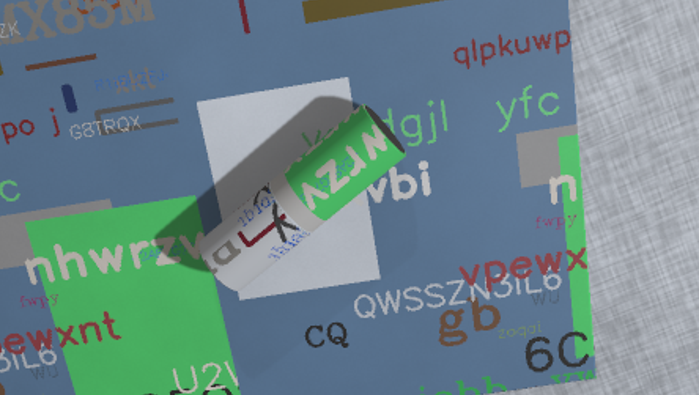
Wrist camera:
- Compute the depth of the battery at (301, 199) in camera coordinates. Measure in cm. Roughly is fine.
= 24
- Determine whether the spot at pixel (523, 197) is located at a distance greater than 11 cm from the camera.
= yep
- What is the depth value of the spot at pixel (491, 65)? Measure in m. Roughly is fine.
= 0.25
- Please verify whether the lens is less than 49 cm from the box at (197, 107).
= yep
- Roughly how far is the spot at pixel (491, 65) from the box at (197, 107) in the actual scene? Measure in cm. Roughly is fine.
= 9
